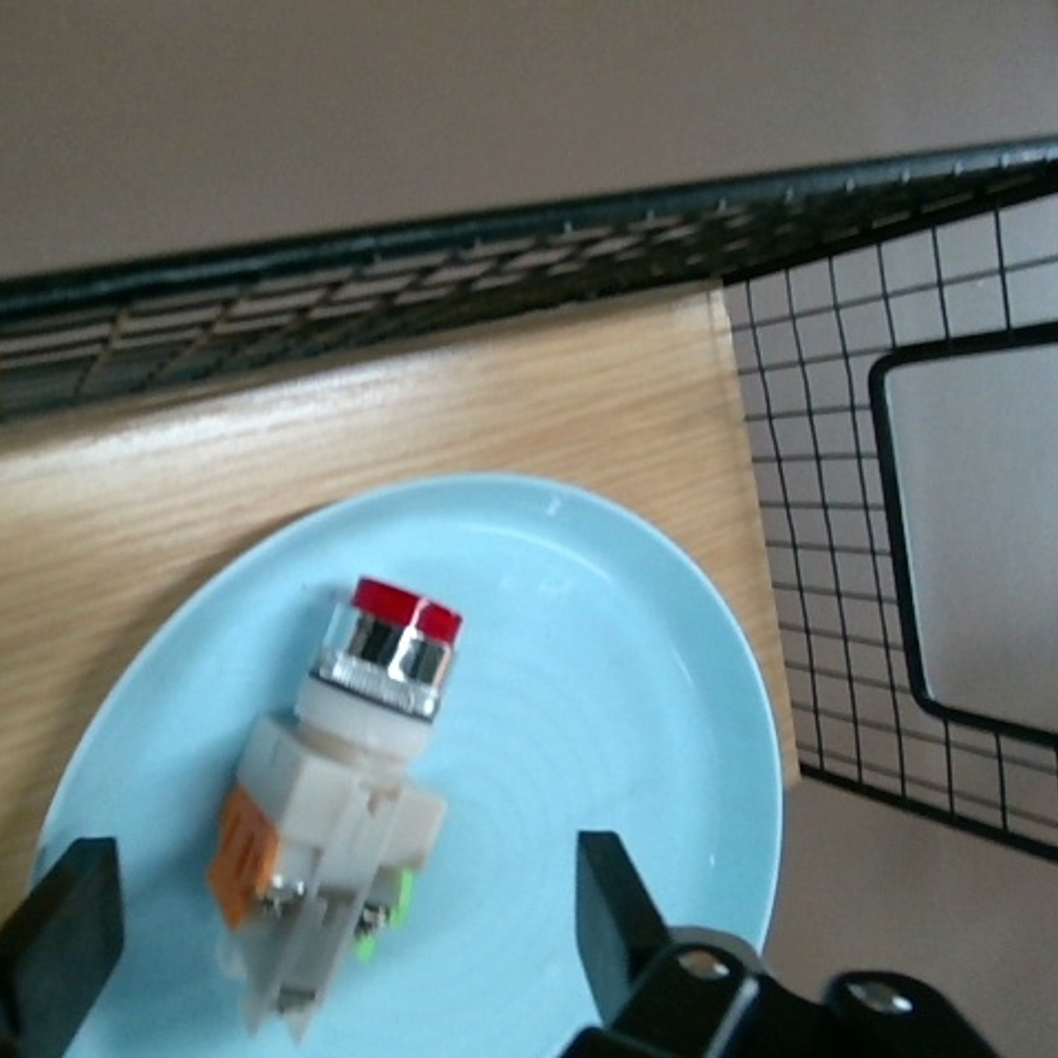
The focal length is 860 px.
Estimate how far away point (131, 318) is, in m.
0.09
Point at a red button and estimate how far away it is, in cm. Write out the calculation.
Location: (347, 796)
Edge pixels: (237, 775), (431, 849)
Size in the image = sqrt((431 - 237)^2 + (849 - 775)^2) = 208 px
True size: about 4.1 cm
Distance = focal length * true size / size in the image = 860 * 4.1 / 208 = 17.0 cm
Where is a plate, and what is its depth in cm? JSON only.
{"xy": [620, 728], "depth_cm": 21.7}
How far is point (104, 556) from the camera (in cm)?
17.1
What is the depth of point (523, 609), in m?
0.21
